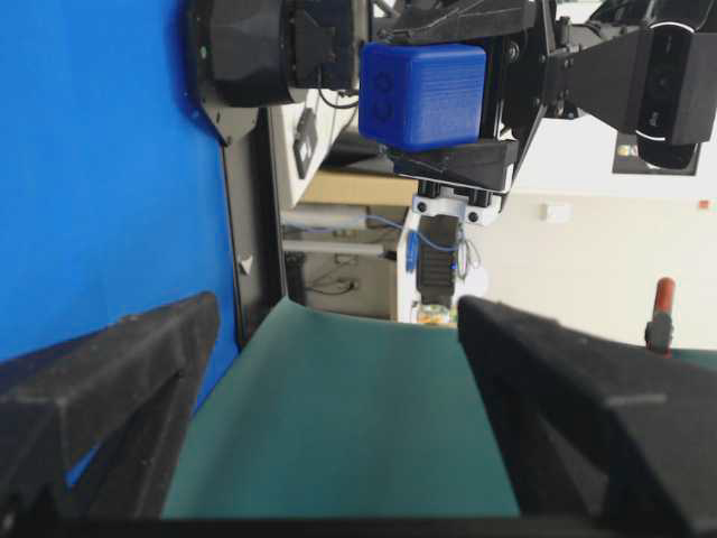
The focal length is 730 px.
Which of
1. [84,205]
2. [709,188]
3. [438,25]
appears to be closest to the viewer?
[438,25]

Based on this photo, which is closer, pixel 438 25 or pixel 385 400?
pixel 438 25

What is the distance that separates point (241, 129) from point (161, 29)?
0.17 metres

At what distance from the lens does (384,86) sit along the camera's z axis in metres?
0.30

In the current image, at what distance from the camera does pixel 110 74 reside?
1.891 feet

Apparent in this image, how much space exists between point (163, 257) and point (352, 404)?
0.28m

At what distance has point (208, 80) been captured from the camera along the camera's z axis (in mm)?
711

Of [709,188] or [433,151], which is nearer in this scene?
[433,151]

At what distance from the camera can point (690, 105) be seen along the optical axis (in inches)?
14.69

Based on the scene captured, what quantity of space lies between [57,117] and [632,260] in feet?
9.65

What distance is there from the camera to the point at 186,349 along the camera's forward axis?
0.427ft

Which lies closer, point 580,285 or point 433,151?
point 433,151

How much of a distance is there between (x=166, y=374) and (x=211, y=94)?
64.0 centimetres

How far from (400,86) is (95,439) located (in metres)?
0.22

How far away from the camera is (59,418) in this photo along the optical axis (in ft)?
0.28

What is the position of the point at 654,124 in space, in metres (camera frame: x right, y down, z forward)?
(0.160, -0.081, 0.387)

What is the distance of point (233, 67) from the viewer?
71.6 centimetres

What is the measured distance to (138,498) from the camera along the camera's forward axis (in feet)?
0.38

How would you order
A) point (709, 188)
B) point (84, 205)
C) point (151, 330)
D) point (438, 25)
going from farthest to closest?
point (709, 188), point (84, 205), point (438, 25), point (151, 330)

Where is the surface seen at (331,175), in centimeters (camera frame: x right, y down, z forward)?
(-8.1, -35.0, 248.8)

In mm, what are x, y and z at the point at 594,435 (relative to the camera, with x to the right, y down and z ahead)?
(30, 20, 91)

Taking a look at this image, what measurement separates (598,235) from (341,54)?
8.554 feet

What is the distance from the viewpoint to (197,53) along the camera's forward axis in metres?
0.69
